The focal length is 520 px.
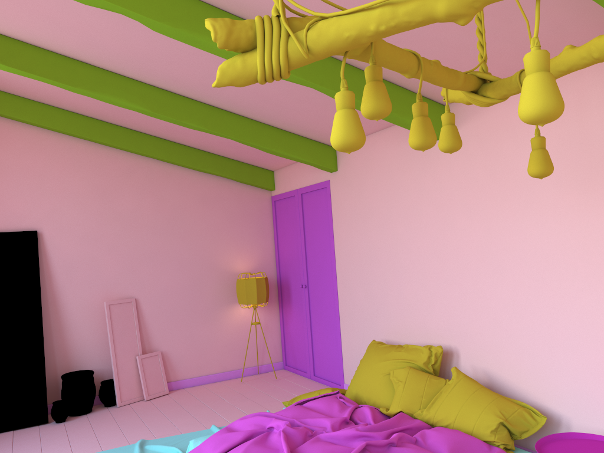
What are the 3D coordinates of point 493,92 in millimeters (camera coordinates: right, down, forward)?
(853, -620, 2323)

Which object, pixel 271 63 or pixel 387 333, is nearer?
pixel 271 63

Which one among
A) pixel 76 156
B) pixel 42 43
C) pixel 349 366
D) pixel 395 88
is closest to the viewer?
pixel 395 88

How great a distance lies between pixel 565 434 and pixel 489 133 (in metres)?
2.26

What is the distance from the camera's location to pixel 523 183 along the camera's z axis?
12.9ft

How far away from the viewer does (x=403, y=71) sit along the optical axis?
190 cm

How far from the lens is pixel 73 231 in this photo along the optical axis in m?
6.52

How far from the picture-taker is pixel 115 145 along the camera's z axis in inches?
264

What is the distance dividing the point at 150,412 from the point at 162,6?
4502 mm

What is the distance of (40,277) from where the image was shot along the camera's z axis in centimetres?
632

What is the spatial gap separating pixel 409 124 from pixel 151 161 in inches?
153

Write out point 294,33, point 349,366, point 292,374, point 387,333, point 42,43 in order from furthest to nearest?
point 292,374 > point 349,366 > point 387,333 > point 42,43 > point 294,33

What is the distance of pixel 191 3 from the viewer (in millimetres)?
3551

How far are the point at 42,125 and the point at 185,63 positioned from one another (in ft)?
8.89

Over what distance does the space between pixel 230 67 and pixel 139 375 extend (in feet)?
19.2

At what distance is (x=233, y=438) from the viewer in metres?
3.89

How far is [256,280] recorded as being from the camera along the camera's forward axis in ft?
23.3

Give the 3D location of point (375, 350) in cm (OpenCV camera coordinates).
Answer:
(71, 114, 507)

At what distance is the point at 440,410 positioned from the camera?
4.01 metres

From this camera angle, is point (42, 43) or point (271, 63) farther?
point (42, 43)

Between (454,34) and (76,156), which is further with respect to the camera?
(76,156)

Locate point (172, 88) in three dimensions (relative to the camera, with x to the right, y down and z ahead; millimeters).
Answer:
(-1290, -1438, 5212)

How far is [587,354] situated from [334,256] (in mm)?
3231
